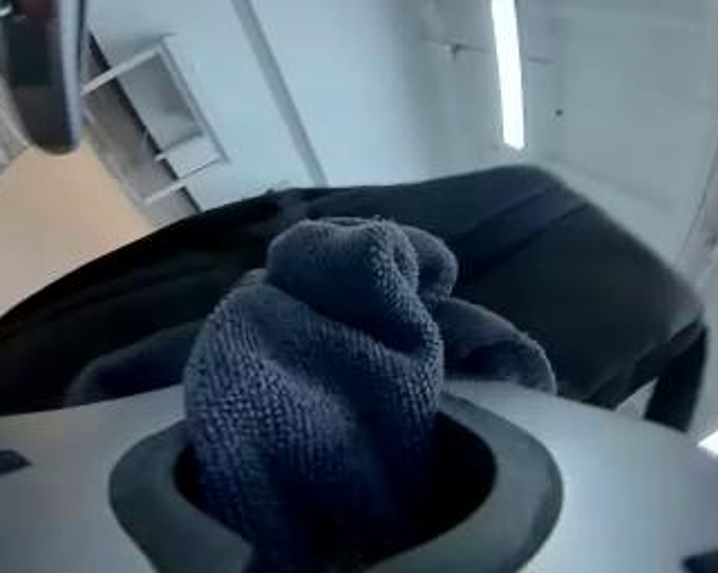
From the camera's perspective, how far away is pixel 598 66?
1.905 metres

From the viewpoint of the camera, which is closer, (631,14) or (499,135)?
(631,14)

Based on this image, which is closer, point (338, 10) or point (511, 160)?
point (338, 10)

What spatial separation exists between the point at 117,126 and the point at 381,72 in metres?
2.569

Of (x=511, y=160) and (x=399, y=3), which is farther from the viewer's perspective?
(x=511, y=160)

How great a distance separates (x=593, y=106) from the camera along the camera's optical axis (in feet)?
7.145

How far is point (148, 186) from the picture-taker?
242.3cm

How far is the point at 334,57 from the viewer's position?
107.45 inches

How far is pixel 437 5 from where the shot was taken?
2.560 meters

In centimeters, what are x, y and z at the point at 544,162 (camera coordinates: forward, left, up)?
(302.3, -189.9, 116.0)

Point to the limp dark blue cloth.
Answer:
(318, 363)

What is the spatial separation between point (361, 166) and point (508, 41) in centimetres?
216.8

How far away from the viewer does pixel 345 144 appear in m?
3.433

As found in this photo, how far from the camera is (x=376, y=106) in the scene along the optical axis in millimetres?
3242

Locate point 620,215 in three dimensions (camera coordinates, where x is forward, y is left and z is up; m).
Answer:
(2.654, -2.407, 0.511)

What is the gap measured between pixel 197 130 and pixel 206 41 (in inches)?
34.39

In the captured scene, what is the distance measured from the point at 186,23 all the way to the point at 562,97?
3.358 metres

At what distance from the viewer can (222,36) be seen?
228.0 cm
